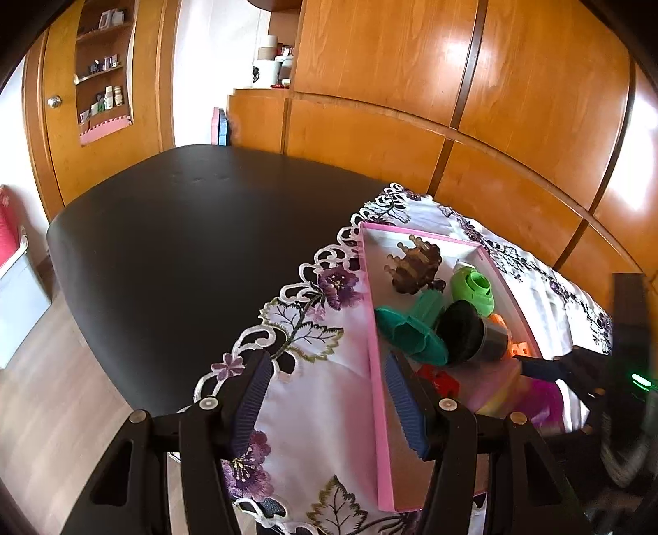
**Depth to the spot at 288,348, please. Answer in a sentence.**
From where the picture was taken, the spot at 288,348 is about 8.3 in away.

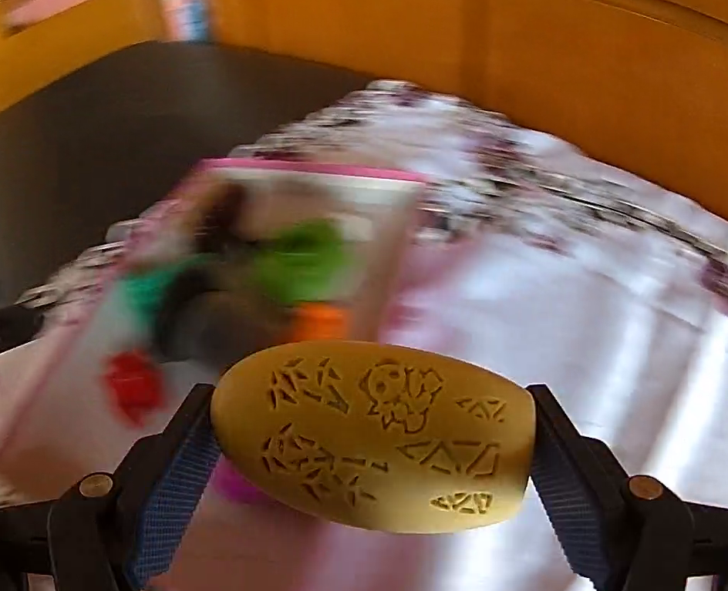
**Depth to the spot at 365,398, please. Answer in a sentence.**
From where the picture was taken, the spot at 365,398 is about 3.8 in away.

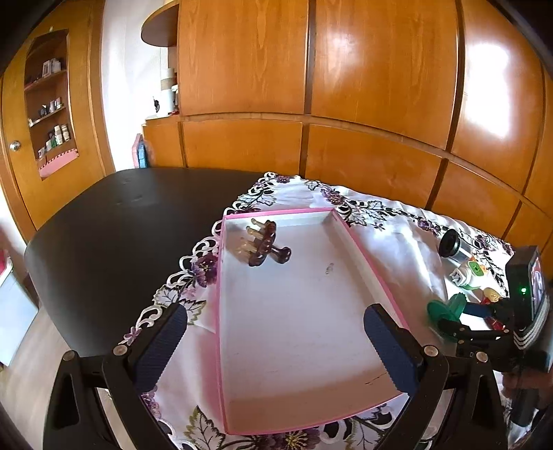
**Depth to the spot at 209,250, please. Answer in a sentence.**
From where the picture was taken, the spot at 209,250 is about 12.6 in away.

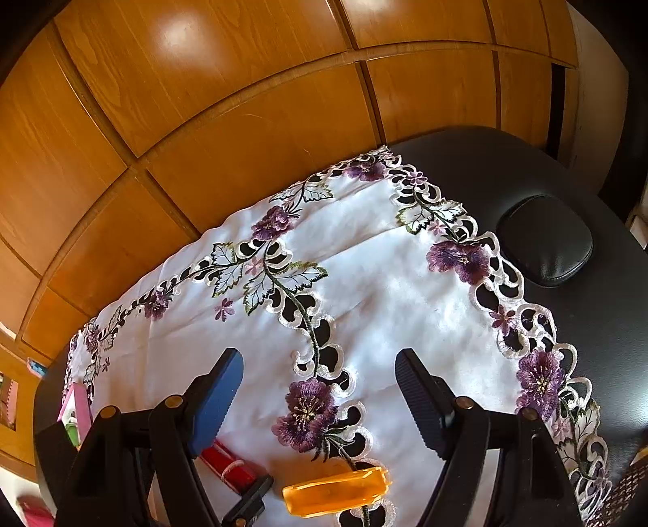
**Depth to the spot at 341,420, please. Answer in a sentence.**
From where the picture was taken, the spot at 341,420 is about 6.6 in away.

